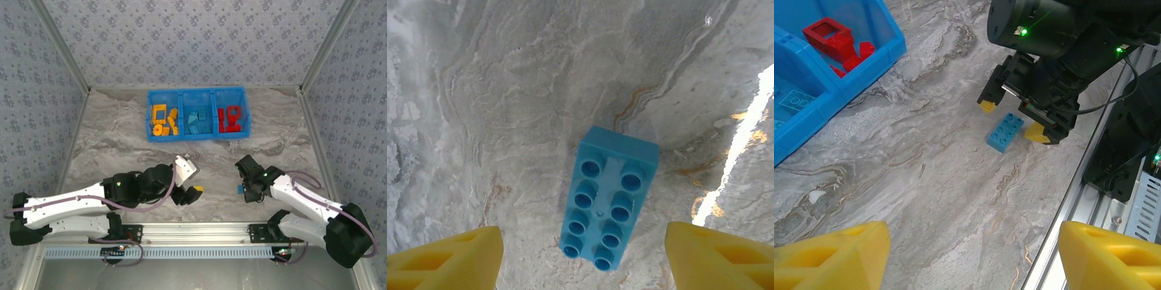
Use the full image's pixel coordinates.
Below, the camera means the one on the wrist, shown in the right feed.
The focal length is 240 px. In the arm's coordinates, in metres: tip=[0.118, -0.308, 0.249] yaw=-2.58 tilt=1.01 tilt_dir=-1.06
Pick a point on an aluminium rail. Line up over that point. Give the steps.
Aluminium rail: at (1081, 206)
Going straight down, the gripper lands at: (959, 275)
Gap right in the picture ≈ 0.178 m
Gap up in the picture ≈ 0.089 m
Picture right, in the arm's axes = (cos(yaw), sin(yaw)) = (cos(-2.58), sin(-2.58)) = (-0.846, -0.533)
Picture up, in the arm's axes = (-sin(yaw), cos(yaw)) = (0.533, -0.846)
Move = gap right × picture right + gap up × picture up = 0.178 × (-0.846, -0.533) + 0.089 × (0.533, -0.846) = (-0.103, -0.170) m
New position = tip + move = (0.118, -0.308) + (-0.103, -0.170) = (0.015, -0.478) m
Length of the move = √((-0.103)² + (-0.170)²) = 0.199 m
Lined up already (within 0.02 m)? 0.199 ≥ 0.02, so no
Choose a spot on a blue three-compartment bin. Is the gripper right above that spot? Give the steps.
Blue three-compartment bin: at (870, 62)
Going straight down, the gripper lands at: (959, 275)
Gap right in the picture ≈ -0.152 m
Gap up in the picture ≈ 0.295 m
Picture right, in the arm's axes = (cos(yaw), sin(yaw)) = (cos(-2.58), sin(-2.58)) = (-0.846, -0.533)
Picture up, in the arm's axes = (-sin(yaw), cos(yaw)) = (0.533, -0.846)
Move = gap right × picture right + gap up × picture up = -0.152 × (-0.846, -0.533) + 0.295 × (0.533, -0.846) = (0.286, -0.169) m
New position = tip + move = (0.118, -0.308) + (0.286, -0.169) = (0.404, -0.477) m
Length of the move = √(0.286² + (-0.169)²) = 0.332 m
Lined up (within 0.02 m)? 0.332 ≥ 0.02, so no
